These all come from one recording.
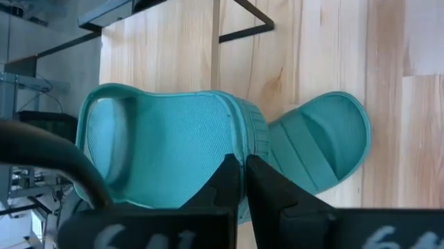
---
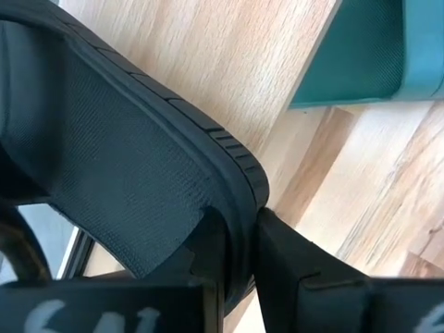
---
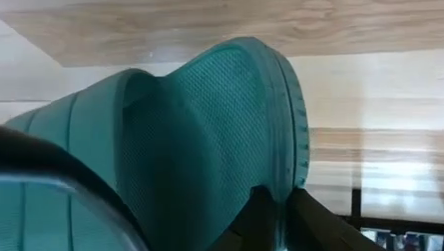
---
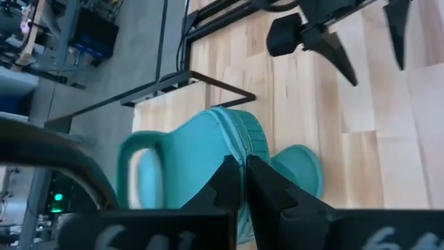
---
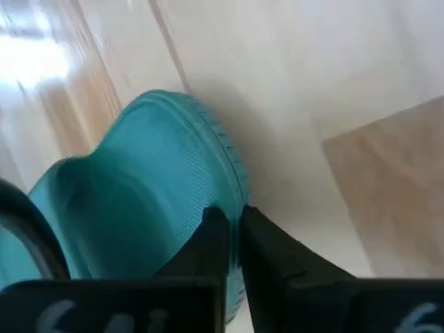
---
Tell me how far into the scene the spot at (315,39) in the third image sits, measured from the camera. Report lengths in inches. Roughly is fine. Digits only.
6
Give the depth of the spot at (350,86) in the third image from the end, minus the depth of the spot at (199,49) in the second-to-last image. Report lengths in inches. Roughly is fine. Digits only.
-17
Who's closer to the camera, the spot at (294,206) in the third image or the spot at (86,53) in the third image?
spot at (294,206) in the third image
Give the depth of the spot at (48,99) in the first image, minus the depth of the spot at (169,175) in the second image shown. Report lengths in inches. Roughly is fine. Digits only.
100
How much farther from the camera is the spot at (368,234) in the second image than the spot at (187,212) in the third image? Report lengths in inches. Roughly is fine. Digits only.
6
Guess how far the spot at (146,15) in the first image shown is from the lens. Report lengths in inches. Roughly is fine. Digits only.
10
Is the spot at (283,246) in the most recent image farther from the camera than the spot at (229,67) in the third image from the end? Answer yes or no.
no
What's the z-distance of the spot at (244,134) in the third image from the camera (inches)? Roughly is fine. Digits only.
4
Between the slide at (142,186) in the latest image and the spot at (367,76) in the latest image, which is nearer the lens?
spot at (367,76) in the latest image
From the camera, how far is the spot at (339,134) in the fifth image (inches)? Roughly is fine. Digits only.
4
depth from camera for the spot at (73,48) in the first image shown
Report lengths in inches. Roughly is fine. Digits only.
101
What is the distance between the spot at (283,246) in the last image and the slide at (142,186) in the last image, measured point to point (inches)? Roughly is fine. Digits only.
3
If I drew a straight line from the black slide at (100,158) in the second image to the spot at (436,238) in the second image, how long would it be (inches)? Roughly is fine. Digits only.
11
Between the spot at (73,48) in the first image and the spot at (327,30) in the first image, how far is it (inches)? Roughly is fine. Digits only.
120
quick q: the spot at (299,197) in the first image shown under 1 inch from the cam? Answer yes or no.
no
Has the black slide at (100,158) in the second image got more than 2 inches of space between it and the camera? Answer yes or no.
yes
